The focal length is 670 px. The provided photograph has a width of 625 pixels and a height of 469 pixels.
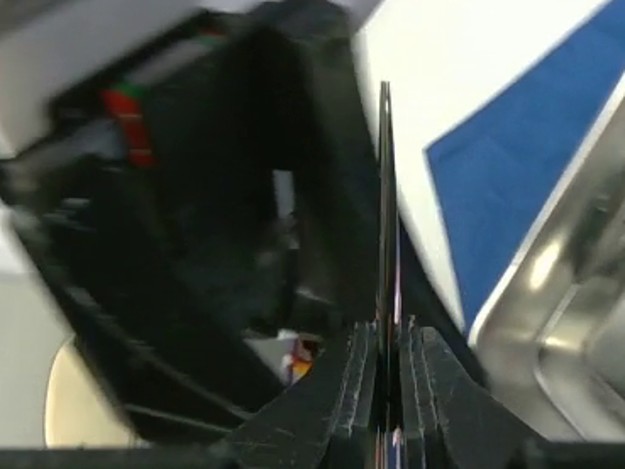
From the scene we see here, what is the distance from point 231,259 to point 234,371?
42 millimetres

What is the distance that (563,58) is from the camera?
0.40 m

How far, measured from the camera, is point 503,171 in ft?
1.36

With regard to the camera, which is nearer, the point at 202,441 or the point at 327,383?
the point at 327,383

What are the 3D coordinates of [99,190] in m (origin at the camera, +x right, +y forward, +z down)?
(-0.045, 0.147, -0.009)

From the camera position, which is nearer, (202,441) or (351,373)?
(351,373)

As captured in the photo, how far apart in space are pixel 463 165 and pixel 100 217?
341 millimetres

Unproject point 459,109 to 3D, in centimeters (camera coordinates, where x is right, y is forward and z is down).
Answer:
(10.8, 47.9, -9.1)

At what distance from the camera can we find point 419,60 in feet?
1.78

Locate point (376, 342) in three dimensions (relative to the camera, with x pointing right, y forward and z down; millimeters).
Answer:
(13, 127, 21)

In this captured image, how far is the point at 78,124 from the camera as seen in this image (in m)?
0.16

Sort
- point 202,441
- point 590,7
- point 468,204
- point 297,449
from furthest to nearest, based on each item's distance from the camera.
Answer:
1. point 468,204
2. point 590,7
3. point 202,441
4. point 297,449

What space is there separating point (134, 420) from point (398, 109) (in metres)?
0.41

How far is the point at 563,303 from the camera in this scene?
351mm

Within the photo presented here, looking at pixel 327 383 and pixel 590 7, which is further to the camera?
pixel 590 7

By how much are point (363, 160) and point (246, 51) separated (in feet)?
0.14

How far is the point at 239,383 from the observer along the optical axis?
17.2cm

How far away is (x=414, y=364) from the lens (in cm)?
10.9

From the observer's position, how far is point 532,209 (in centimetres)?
38.8

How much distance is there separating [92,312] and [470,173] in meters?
0.33

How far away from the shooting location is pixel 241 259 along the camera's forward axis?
20.8cm

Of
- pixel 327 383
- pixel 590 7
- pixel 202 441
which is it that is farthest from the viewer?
pixel 590 7

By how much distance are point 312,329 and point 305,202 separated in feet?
1.09
